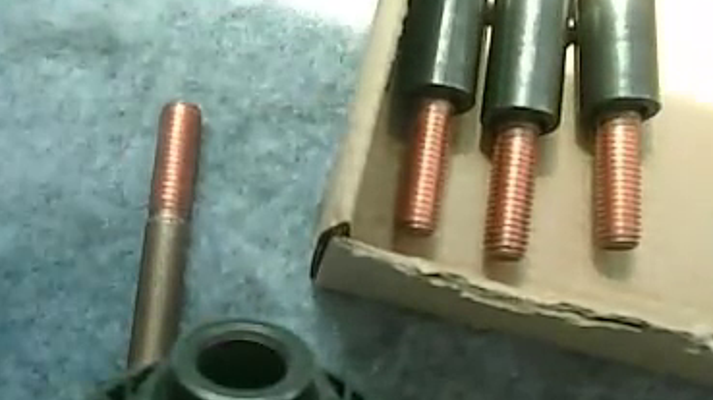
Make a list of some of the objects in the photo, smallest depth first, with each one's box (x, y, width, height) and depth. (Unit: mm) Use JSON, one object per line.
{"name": "copper threaded bolt", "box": [128, 102, 73, 267], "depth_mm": 187}
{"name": "copper threaded bolt", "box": [593, 112, 49, 139], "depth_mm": 199}
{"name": "copper threaded bolt", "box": [398, 99, 56, 137], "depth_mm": 199}
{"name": "copper threaded bolt", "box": [483, 122, 56, 139], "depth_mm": 199}

